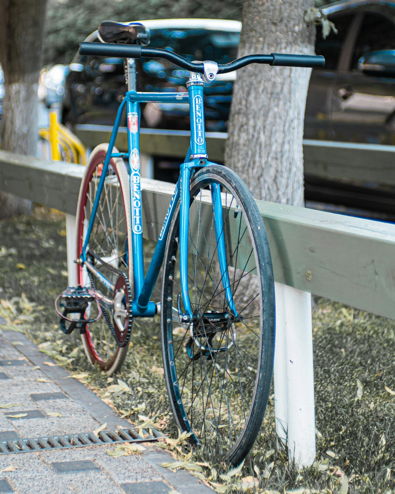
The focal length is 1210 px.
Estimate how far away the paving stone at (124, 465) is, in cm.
444.1
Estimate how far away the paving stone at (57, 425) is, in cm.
512.5
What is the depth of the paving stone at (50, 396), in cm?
569.1
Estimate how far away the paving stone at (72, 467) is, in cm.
445.9
